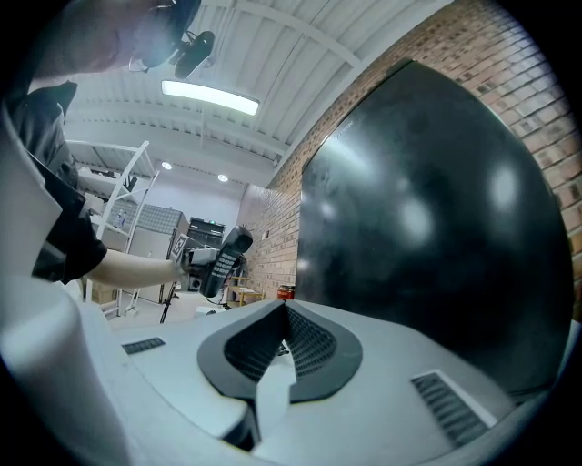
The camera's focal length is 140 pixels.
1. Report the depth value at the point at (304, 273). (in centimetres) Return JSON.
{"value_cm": 28.9}
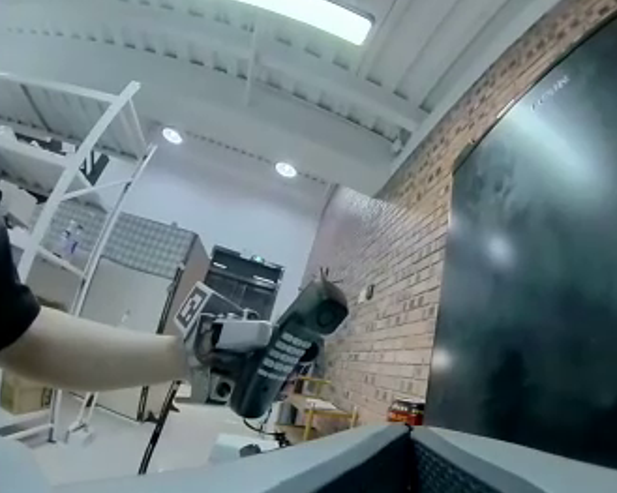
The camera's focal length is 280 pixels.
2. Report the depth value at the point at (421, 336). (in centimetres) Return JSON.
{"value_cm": 97.8}
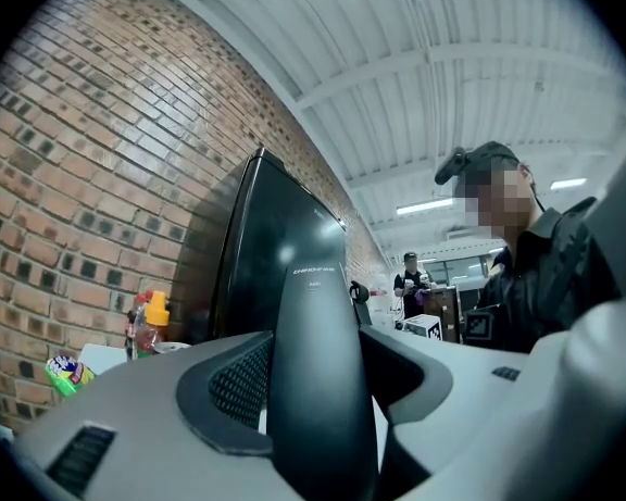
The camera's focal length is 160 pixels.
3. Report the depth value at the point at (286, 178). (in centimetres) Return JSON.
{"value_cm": 34.5}
